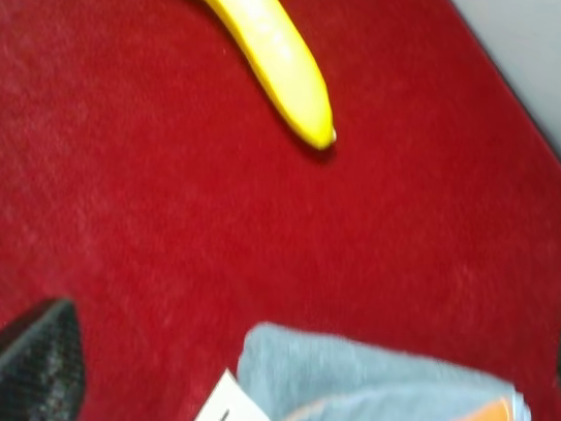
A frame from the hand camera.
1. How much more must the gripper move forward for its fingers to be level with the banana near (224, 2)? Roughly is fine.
26 cm
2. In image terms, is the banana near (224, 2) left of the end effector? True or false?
True
